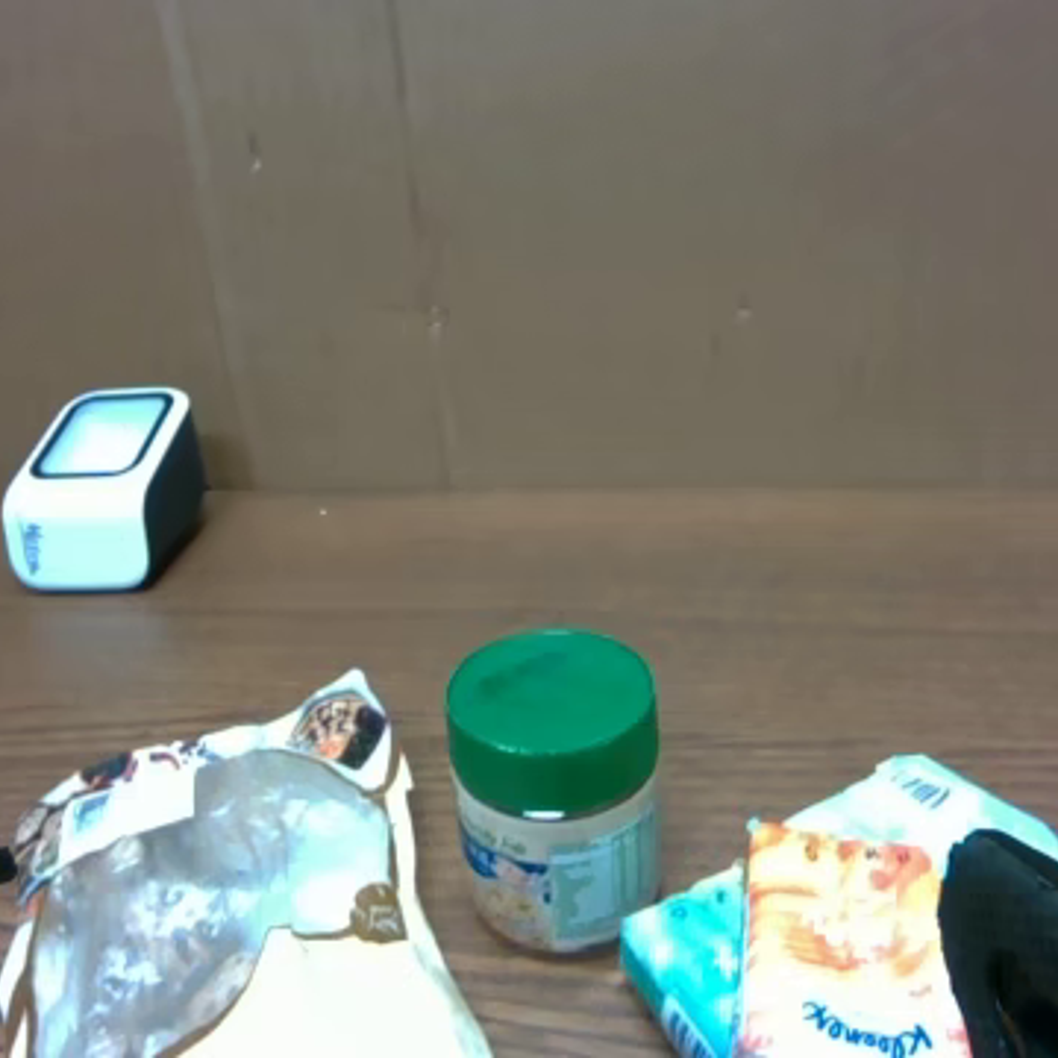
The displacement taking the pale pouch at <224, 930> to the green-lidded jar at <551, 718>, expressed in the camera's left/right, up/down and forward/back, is 10.0 centimetres right, 6.7 centimetres up and 0.7 centimetres back.
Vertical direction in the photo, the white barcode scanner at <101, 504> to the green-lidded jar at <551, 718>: down.
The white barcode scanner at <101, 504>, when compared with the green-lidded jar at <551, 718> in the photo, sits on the left.
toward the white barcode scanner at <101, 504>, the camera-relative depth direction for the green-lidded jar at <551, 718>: farther
